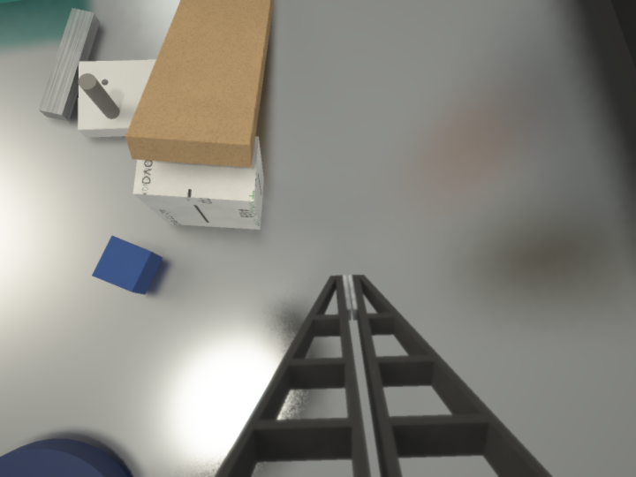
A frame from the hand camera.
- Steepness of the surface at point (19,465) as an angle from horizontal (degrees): 0 degrees
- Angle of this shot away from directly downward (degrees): 11 degrees
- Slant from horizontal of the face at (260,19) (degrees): 28 degrees
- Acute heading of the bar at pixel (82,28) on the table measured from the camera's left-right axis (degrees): 79 degrees
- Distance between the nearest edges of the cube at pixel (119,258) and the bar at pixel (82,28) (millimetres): 99 mm
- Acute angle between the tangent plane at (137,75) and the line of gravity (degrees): 90 degrees
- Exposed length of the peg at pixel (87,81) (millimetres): 41 mm
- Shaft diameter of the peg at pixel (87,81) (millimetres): 11 mm
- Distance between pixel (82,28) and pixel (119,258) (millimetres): 175 mm
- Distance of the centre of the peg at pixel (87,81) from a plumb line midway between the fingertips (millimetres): 191 mm
